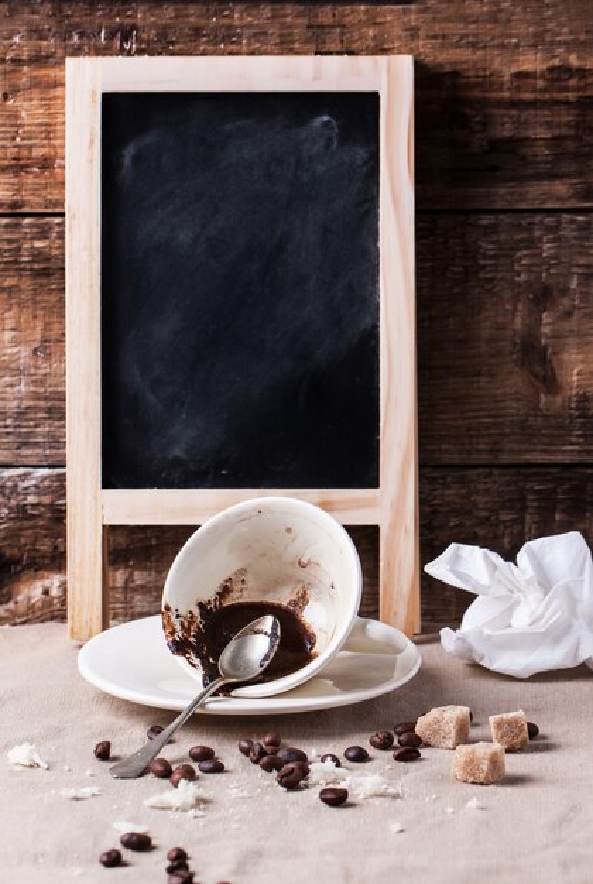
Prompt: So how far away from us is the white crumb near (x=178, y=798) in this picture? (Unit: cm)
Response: About 56.6 centimeters.

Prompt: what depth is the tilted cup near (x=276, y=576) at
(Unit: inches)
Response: About 27.8 inches.

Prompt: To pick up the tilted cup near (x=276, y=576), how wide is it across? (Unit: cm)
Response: About 9.4 centimeters.

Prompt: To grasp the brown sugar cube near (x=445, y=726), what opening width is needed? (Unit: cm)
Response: About 2.2 centimeters.

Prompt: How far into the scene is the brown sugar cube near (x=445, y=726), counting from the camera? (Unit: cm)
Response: About 62.1 centimeters.

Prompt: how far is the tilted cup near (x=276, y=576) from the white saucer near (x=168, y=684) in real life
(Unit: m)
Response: About 0.080 meters.

